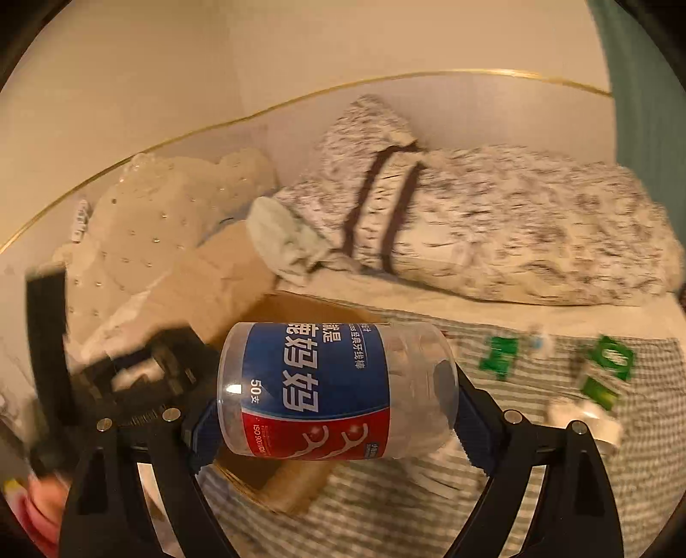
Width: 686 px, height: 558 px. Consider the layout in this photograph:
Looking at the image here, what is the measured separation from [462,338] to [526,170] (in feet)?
1.663

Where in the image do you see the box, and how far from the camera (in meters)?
(282,480), 0.194 meters

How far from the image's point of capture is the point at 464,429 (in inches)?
3.08

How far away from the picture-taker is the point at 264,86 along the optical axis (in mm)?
1228

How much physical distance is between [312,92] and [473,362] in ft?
4.783

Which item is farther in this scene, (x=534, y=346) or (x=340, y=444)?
(x=534, y=346)

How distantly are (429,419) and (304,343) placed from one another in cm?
5.4

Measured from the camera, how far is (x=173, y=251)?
3.546ft

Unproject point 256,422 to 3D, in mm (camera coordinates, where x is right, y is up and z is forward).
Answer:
(-28, -44, 76)

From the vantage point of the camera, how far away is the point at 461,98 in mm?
836

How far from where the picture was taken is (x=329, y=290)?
0.689m

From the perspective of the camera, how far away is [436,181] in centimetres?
55.7

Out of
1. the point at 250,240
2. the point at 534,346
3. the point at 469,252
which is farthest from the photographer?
the point at 250,240

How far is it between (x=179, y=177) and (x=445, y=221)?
125.3cm

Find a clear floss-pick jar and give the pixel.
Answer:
(334,390)

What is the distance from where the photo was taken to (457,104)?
33.91 inches

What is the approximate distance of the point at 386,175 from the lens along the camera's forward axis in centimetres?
56.2

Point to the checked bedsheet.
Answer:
(386, 516)

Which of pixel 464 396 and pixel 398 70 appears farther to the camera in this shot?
pixel 398 70

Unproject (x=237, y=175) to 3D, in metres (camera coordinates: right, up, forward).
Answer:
(-0.610, 0.654, 1.351)
